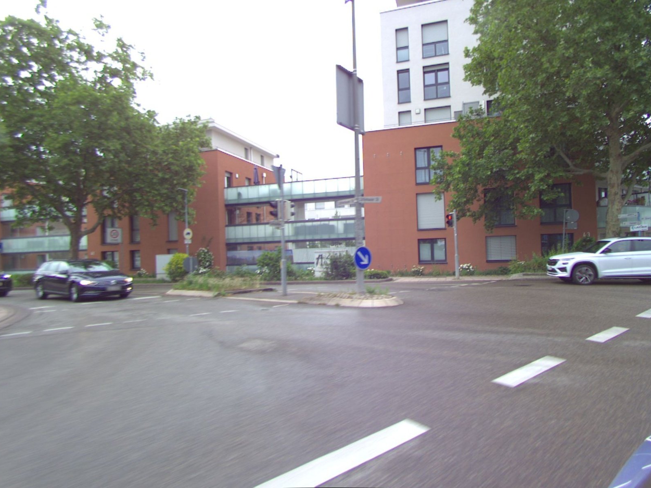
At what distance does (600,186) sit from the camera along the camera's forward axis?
1008 inches

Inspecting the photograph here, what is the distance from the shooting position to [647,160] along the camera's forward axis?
20974 mm

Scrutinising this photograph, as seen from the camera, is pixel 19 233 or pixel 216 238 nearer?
pixel 216 238

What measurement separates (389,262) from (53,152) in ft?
64.0

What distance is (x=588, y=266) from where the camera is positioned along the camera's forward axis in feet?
46.2

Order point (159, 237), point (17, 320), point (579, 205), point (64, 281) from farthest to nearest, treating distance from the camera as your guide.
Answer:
1. point (159, 237)
2. point (579, 205)
3. point (64, 281)
4. point (17, 320)

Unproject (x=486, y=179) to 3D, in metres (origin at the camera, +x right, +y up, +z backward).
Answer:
(8.15, 3.17, -20.24)

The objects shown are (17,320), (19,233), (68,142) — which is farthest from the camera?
(19,233)

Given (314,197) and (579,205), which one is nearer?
(579,205)

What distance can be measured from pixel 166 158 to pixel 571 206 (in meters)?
21.4

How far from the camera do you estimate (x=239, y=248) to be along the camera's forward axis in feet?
108

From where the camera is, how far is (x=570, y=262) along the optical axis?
1436 centimetres

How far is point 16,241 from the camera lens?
37.5 meters

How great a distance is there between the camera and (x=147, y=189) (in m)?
23.2

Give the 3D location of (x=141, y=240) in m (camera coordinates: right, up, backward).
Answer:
(-14.58, 0.30, -32.43)

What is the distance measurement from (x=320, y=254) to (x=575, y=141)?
49.2 feet

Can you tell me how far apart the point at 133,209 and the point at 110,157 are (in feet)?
13.1

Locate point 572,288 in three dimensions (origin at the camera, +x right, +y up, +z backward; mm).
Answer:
(7704, -1347, -12407)

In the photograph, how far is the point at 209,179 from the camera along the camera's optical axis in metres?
30.5

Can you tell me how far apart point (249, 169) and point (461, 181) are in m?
21.4

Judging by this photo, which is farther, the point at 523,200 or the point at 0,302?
the point at 523,200

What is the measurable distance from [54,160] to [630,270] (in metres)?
24.7

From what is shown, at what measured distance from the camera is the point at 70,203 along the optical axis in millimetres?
28756
